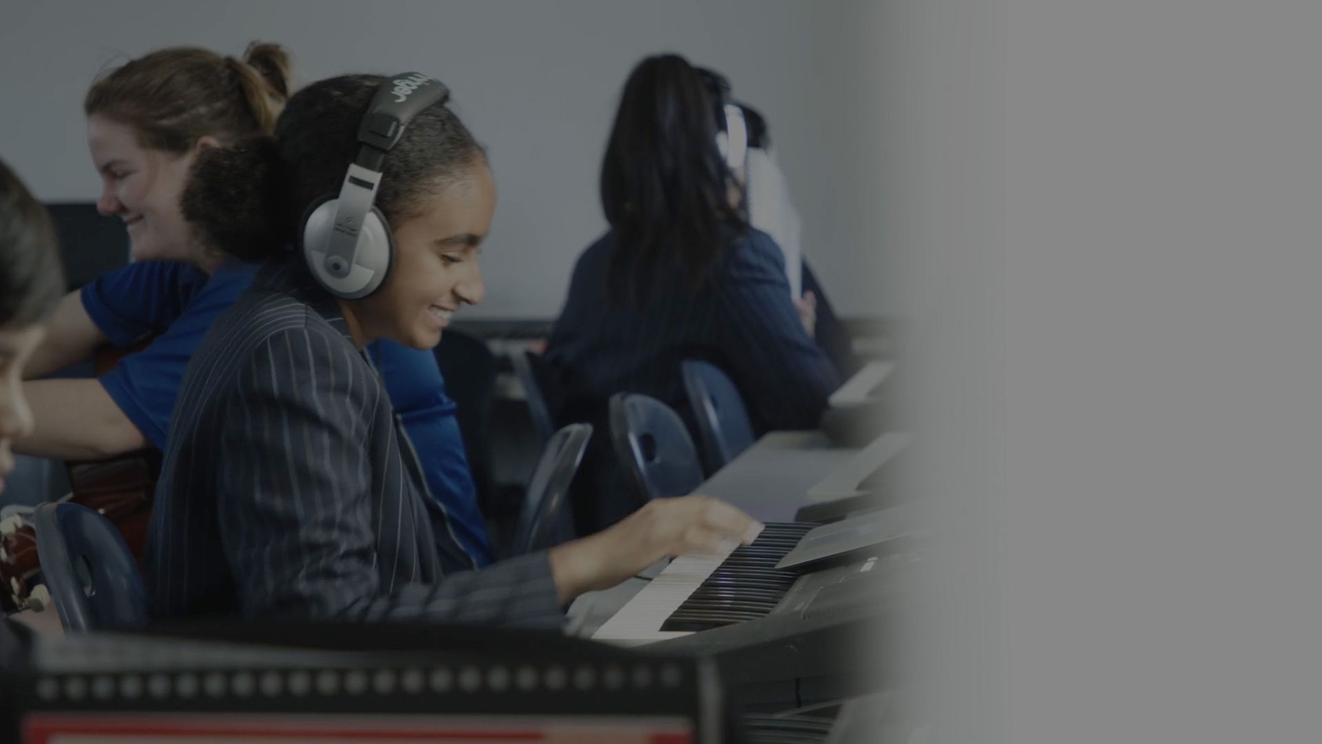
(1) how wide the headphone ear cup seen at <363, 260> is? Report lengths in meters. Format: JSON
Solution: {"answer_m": 0.079}
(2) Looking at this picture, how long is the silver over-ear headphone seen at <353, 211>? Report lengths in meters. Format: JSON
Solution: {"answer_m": 0.194}
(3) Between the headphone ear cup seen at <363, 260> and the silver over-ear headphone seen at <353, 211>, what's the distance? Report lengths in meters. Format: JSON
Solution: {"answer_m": 0.042}
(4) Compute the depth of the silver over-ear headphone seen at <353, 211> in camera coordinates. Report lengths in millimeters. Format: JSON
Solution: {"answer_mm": 1800}
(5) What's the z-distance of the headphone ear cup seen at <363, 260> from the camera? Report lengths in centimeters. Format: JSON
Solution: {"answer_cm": 180.8}
